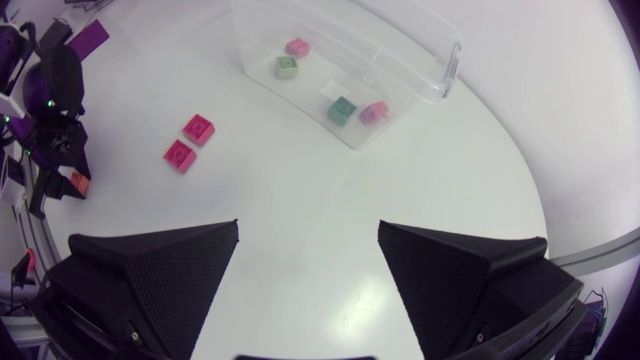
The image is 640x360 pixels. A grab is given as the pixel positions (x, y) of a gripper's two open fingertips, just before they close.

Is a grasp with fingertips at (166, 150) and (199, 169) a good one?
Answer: Yes

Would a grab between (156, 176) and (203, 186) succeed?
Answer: No

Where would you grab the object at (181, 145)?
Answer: [[159, 158], [207, 160]]

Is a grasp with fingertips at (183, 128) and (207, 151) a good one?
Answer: Yes

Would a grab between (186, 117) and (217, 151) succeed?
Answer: Yes

